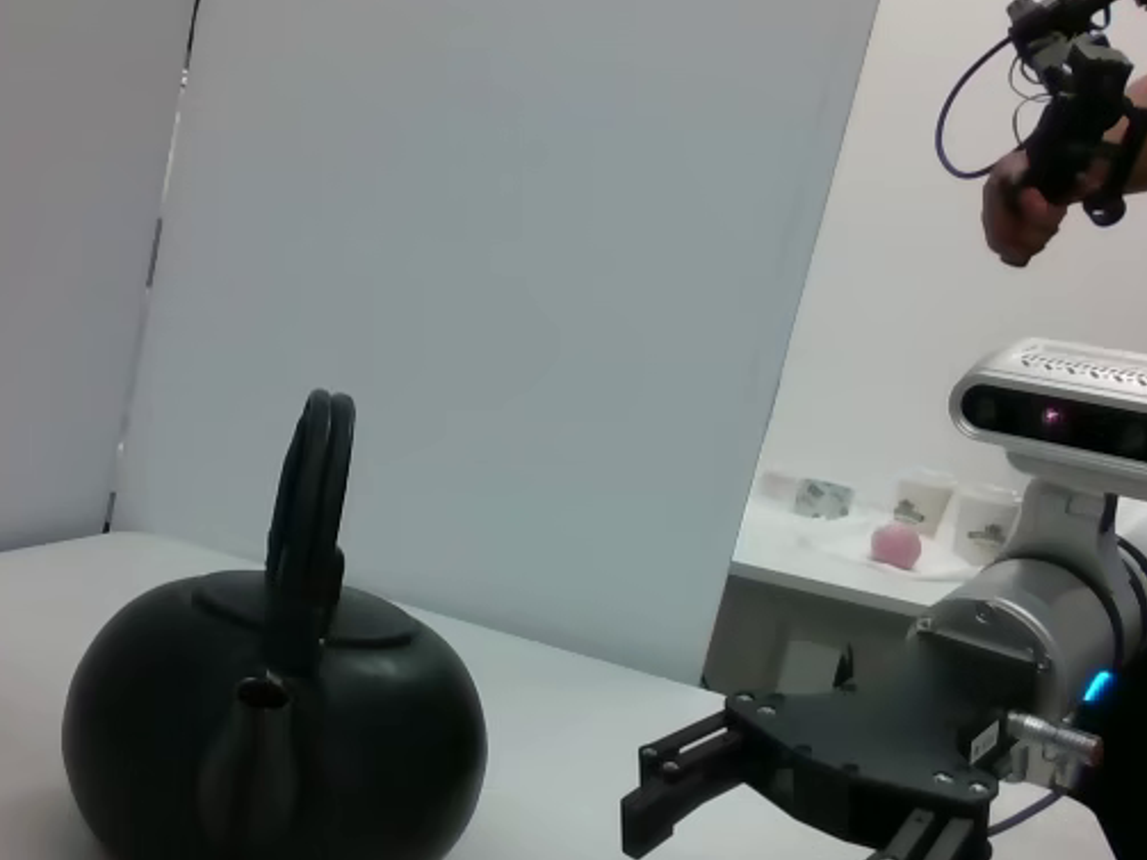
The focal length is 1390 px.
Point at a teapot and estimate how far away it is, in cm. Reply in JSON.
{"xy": [277, 735], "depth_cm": 34.3}
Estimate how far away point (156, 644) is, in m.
0.409
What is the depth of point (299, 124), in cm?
86.6
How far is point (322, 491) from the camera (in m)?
0.392
